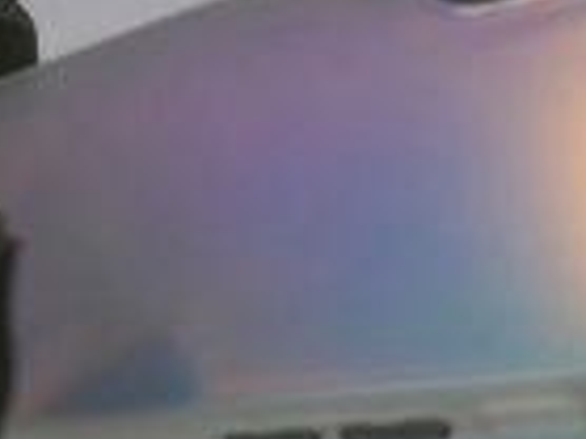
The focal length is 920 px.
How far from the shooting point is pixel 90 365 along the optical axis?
0.100m

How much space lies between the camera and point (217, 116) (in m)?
0.126

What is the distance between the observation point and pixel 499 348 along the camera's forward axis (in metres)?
0.083

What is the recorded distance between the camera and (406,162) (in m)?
0.099

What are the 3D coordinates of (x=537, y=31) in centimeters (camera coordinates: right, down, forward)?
(2.6, -2.0, 10.0)

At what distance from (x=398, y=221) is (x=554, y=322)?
2.0 cm

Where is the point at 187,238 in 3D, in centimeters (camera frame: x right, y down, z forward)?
(-1.3, 0.2, 10.9)

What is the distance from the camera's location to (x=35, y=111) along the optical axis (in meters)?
0.151

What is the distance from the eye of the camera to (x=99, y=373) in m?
0.100

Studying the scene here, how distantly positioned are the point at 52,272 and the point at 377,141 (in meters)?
0.046

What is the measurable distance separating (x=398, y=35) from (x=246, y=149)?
2.4cm

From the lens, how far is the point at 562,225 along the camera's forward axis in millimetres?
87

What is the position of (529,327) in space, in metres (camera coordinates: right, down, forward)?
(0.021, 0.010, 0.083)

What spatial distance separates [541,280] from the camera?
8.5 cm

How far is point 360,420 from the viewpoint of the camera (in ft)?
0.288
